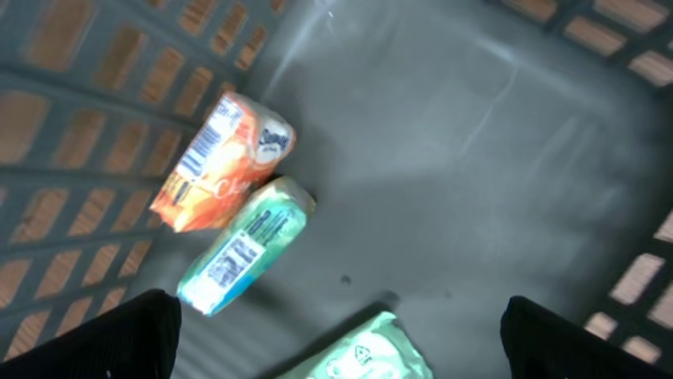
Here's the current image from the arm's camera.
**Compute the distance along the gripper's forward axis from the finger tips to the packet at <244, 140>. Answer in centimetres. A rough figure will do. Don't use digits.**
Nine centimetres.

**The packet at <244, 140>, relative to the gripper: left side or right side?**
Left.

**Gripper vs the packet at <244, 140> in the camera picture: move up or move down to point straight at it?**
Up.

